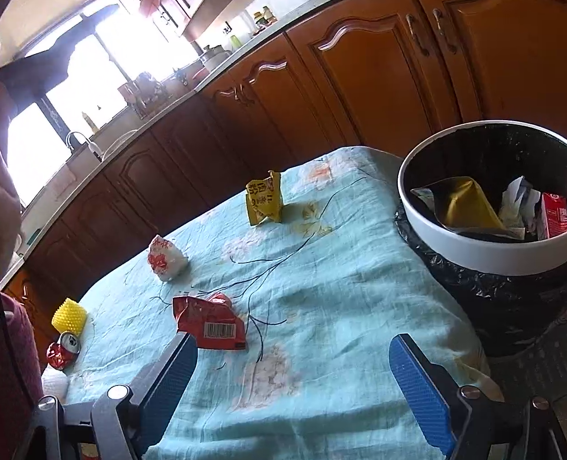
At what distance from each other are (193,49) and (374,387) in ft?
8.283

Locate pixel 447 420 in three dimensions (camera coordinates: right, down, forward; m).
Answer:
(0.047, 0.052, 0.055)

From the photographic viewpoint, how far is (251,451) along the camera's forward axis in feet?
0.471

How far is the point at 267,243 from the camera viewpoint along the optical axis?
1.100 ft

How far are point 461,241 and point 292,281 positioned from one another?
15.3 centimetres

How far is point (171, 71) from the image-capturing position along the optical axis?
5.517ft

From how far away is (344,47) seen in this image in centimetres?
66.8

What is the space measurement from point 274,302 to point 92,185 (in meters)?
1.539

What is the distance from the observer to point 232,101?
132.1 centimetres

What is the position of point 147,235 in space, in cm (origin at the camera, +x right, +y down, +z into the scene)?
(-81.1, 1.6, 153.5)

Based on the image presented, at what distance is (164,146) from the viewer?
4.842 feet

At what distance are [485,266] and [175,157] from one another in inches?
64.46

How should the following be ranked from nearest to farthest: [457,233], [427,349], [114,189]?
[427,349], [457,233], [114,189]

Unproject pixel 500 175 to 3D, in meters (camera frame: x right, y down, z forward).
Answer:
(0.261, -0.075, 0.261)

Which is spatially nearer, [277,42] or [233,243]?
[233,243]

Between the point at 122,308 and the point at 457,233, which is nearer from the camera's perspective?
the point at 457,233

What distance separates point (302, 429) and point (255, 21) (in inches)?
75.19

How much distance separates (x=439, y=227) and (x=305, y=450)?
0.176 metres

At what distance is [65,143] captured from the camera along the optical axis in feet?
5.094

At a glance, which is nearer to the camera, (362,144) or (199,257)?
(199,257)

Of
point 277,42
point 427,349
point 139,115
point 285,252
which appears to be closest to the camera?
point 427,349

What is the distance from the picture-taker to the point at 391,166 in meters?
0.386

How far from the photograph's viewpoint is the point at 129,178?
1.410 meters
